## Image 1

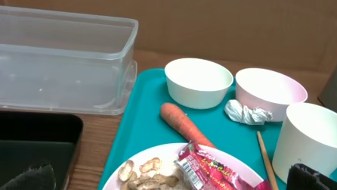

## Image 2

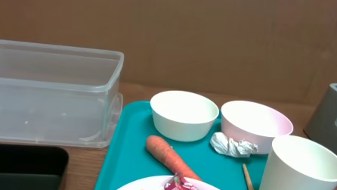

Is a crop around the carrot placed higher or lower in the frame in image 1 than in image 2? Higher.
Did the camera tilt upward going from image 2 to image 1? No.
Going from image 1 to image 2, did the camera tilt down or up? Up.
